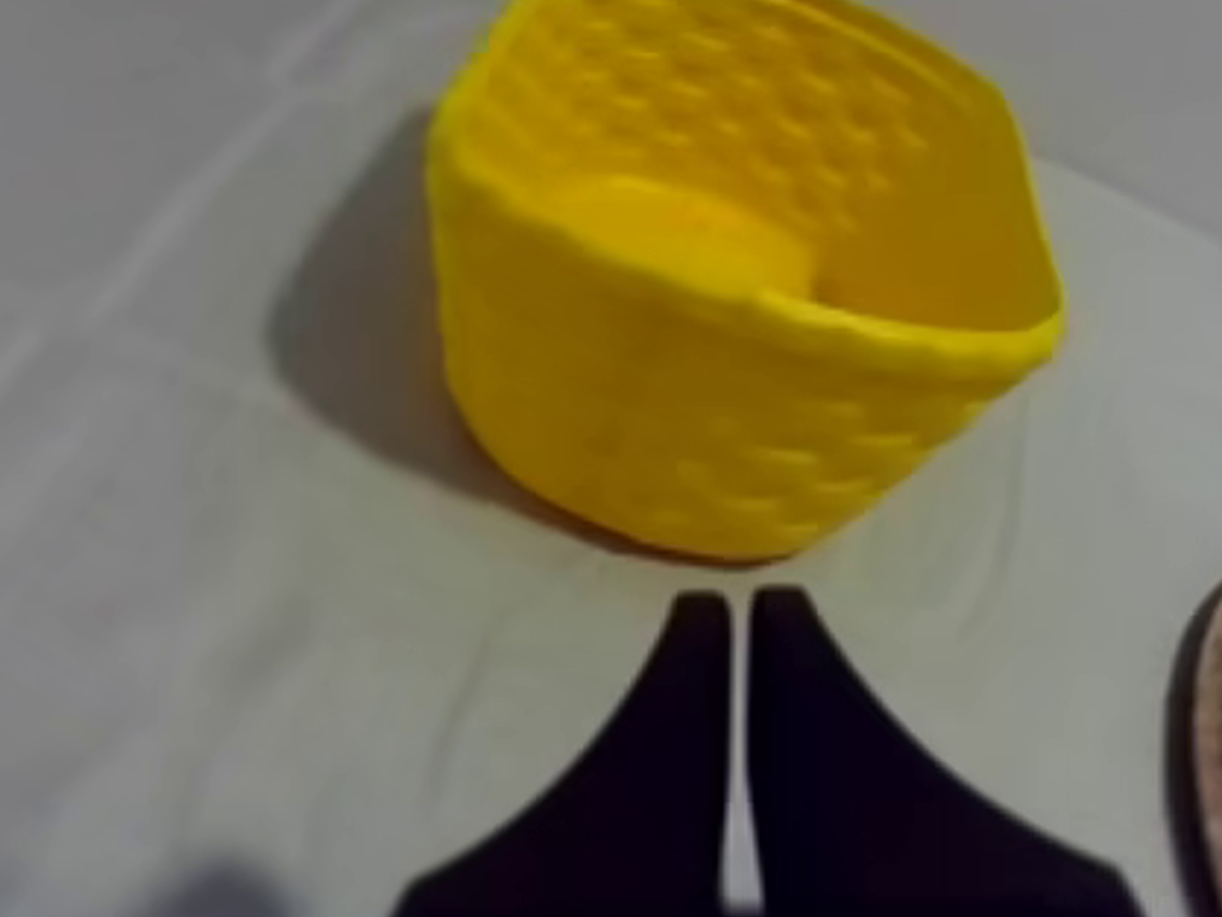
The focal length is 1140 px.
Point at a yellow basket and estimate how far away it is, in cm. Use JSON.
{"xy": [748, 136], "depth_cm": 47.9}
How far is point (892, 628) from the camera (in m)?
0.379
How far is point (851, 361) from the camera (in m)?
0.288
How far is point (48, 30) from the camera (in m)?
0.459
